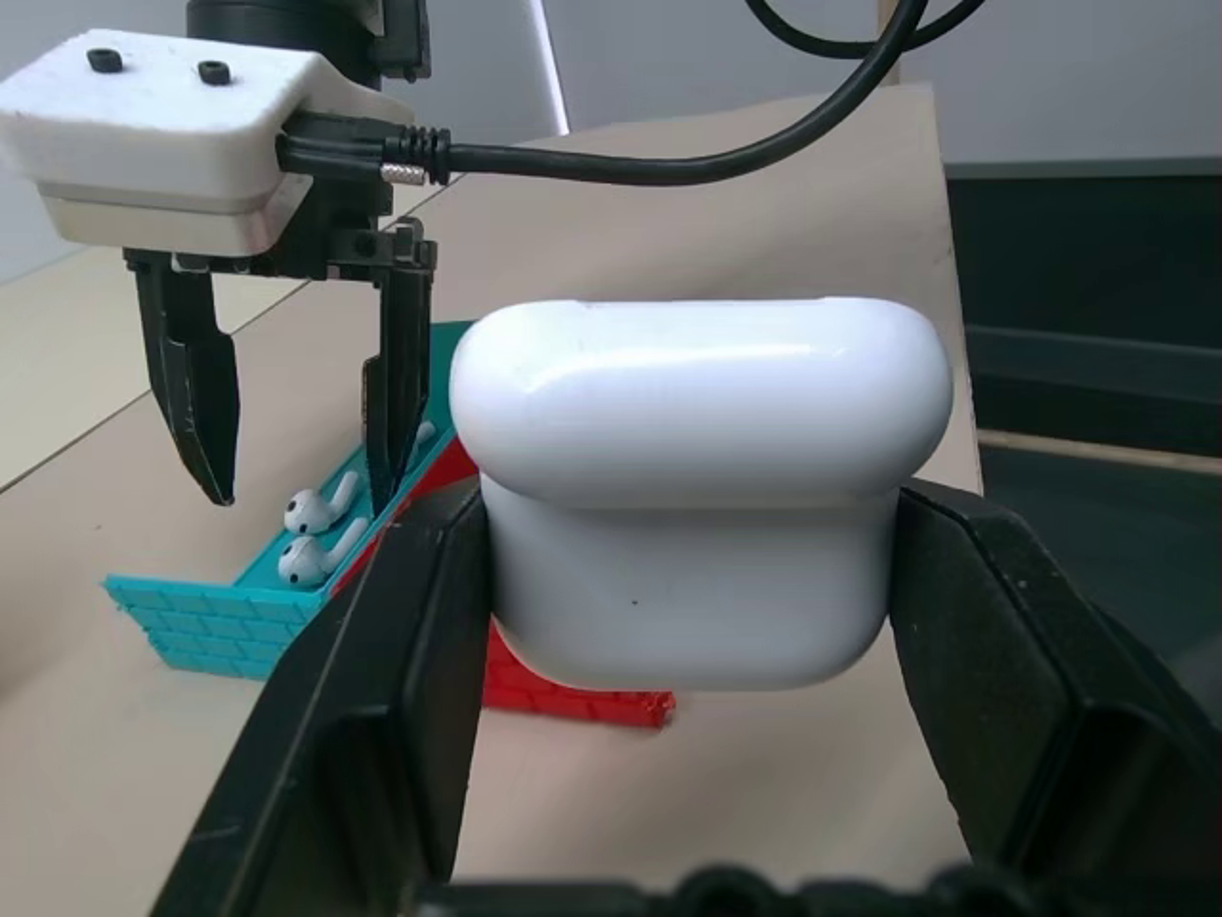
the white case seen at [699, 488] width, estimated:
0.047 meters
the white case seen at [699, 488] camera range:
0.072 meters
